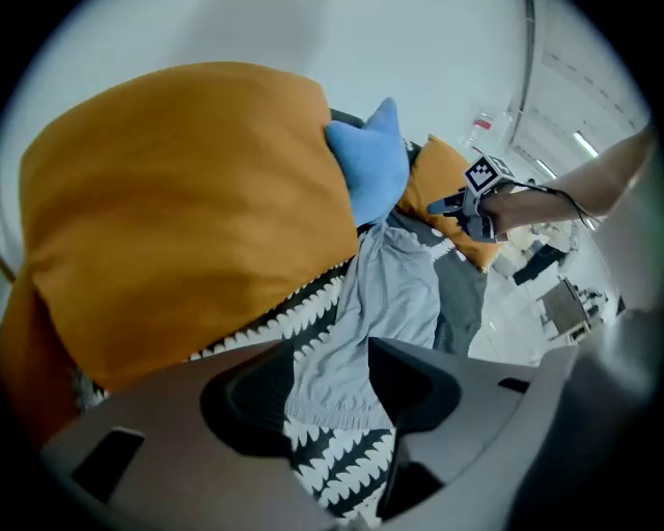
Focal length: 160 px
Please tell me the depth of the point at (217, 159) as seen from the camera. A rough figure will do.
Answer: 5 in
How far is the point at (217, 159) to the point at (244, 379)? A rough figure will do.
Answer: 7 in
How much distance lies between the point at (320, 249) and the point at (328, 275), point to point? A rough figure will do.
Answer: 3 in
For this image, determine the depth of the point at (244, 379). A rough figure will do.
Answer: 2 in
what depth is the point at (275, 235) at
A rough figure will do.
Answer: 7 in
